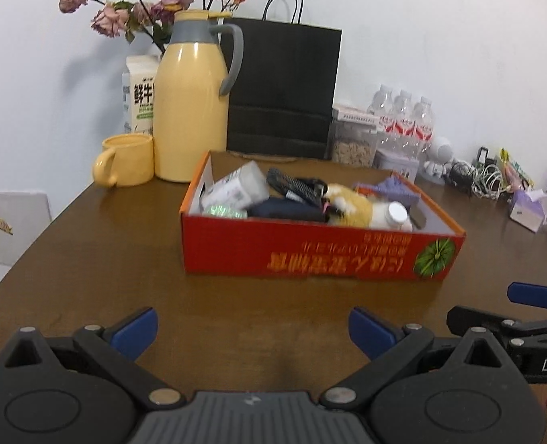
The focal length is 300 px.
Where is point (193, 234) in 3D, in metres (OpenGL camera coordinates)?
(-0.076, -0.011, -0.277)

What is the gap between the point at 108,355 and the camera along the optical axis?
0.230 ft

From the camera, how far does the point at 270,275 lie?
309mm

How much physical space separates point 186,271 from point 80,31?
744 millimetres

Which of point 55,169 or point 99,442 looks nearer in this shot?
point 99,442

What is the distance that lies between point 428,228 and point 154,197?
1.364 feet

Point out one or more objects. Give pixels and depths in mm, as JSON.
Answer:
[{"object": "white bottle", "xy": [237, 189], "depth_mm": 348}]

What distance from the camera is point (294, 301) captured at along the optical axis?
0.286 metres

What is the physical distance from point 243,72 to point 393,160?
0.391 meters

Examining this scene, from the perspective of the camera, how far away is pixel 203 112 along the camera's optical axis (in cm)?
46.9

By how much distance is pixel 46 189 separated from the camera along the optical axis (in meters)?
0.749

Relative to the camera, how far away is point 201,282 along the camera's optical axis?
0.964 feet

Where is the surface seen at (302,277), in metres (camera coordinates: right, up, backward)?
(0.031, -0.058, -0.314)

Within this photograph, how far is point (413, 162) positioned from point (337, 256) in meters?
0.491

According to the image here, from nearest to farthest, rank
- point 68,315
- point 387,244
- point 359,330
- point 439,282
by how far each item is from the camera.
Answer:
point 359,330 < point 68,315 < point 387,244 < point 439,282

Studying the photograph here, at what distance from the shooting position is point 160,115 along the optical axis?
467 mm

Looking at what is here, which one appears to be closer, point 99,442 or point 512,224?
point 99,442

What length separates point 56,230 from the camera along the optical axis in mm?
336
